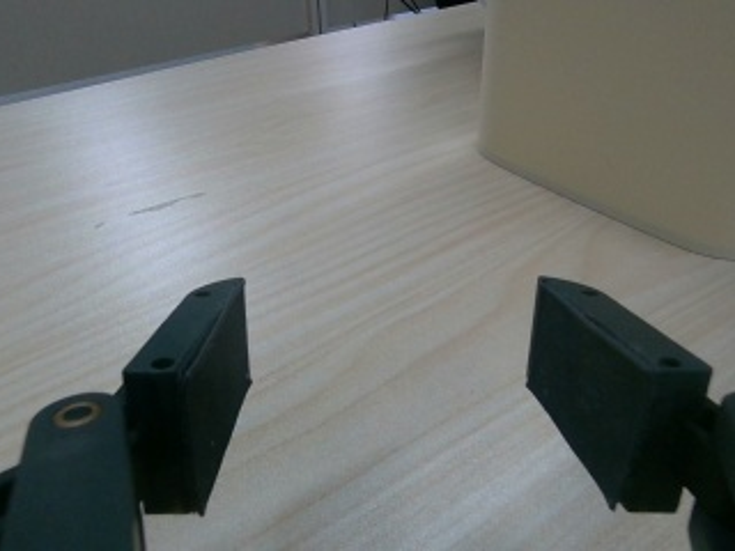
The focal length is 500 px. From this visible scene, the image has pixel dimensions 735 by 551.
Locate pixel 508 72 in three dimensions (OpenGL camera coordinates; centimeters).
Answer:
(6.1, 8.8, -21.7)

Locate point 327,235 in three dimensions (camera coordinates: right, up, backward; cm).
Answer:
(-1.7, 1.7, -20.7)

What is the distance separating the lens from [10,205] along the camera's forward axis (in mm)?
230

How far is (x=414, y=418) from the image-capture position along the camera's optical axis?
0.460 ft

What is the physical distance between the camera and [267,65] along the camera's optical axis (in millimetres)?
379

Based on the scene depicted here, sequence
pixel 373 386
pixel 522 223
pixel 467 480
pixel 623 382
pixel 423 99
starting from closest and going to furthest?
pixel 623 382 < pixel 467 480 < pixel 373 386 < pixel 522 223 < pixel 423 99

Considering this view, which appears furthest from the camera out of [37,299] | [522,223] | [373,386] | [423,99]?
[423,99]

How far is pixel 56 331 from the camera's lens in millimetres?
167

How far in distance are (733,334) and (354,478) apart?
130 millimetres

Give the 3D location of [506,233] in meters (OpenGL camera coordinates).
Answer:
(0.057, 0.017, -0.206)

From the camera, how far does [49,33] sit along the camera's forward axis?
119.0 cm

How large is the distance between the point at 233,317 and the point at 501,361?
9.4cm

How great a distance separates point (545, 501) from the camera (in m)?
0.122

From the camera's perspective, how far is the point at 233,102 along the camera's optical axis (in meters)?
0.321

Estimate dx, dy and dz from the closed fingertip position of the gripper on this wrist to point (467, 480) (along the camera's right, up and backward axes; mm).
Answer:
(20, -44, -12)

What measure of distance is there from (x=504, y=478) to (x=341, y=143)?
0.197 metres

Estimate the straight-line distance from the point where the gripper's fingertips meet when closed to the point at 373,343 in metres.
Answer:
0.050

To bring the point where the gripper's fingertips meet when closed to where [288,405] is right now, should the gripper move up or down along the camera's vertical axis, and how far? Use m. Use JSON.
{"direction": "down", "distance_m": 0.030}

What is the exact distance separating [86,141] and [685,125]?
0.969 ft

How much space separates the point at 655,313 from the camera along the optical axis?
0.559 ft

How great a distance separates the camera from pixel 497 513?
0.120m

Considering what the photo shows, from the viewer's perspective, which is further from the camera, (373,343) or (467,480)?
(373,343)

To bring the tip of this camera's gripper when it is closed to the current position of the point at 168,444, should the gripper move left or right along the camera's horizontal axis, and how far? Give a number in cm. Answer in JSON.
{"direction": "left", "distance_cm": 3.4}

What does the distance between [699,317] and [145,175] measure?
0.246m

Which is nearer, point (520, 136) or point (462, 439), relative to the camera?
point (462, 439)

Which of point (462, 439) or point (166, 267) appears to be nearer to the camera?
point (462, 439)
